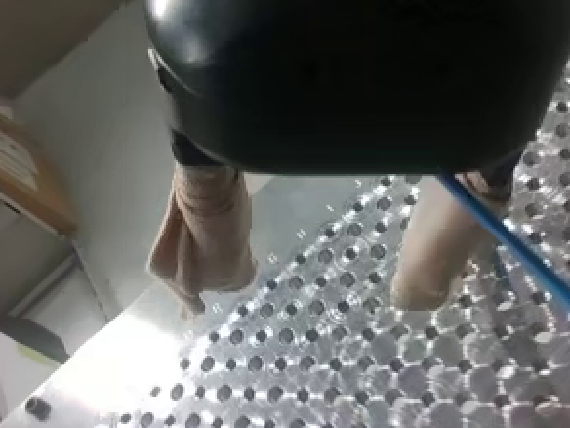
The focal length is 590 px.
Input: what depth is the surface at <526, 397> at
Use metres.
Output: approx. 0.216 metres
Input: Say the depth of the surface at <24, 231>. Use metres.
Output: approx. 1.441 metres
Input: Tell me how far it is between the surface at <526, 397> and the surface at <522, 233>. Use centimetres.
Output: approx. 7.1 centimetres
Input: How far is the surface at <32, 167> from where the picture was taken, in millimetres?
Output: approx. 1598 millimetres
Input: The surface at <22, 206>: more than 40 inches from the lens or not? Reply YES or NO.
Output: YES
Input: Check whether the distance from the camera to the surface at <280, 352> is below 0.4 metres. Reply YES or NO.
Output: YES
